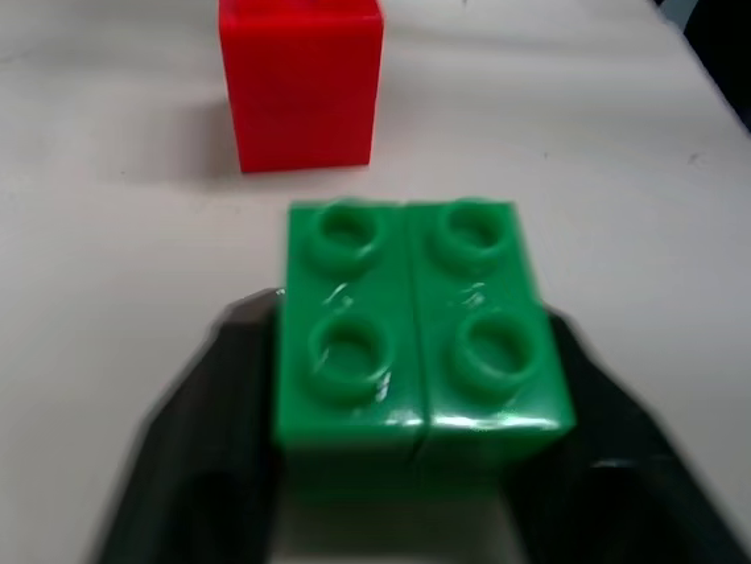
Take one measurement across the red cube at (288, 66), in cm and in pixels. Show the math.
Physical span ≈ 3.0 cm
Edge pixels: (225, 66), (379, 66)
Apparent span = 379 − 225 = 154 px
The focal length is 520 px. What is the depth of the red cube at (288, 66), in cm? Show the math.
Depth = focal length × physical span ÷ apparent span = 520 × 3.0 ÷ 154 = 10.1 cm
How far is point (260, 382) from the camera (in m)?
0.07
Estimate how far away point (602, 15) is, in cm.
16.9
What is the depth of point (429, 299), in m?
0.07
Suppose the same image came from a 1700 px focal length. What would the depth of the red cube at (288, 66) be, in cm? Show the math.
Depth = focal length × physical span ÷ apparent span = 1700 × 3.0 ÷ 154 = 33.1 cm
